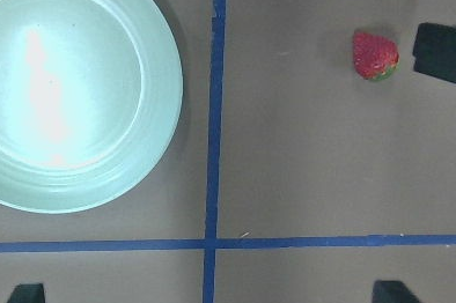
1. Which item is narrower across in real life, the pale mint plate at (45, 75) or the strawberry at (374, 52)? Format: JSON
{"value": "strawberry"}
2. I'm trying to figure out the layout here. Is the pale mint plate at (45, 75) on the left or the right of the strawberry at (374, 52) in the photo? Format: JSON
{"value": "left"}
